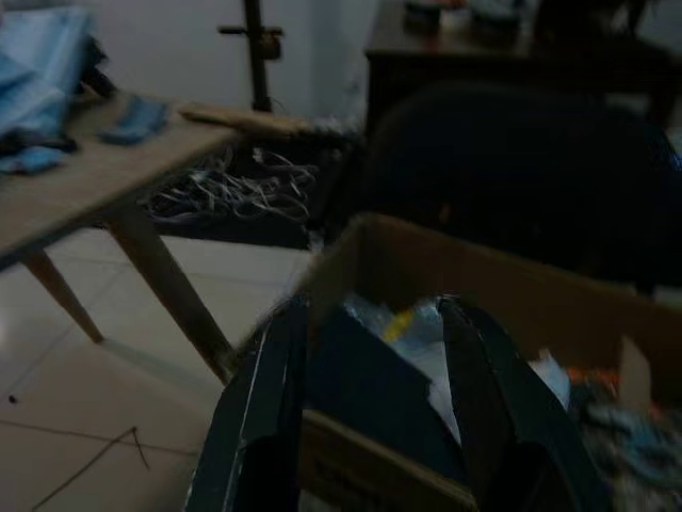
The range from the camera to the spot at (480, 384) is 8.3 centimetres.
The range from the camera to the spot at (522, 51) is 91.3 centimetres.
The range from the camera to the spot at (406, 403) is 46.3 centimetres.
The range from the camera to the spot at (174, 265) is 57.2 centimetres.
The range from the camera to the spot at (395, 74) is 90.8 centimetres.
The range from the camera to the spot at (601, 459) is 40.4 centimetres.
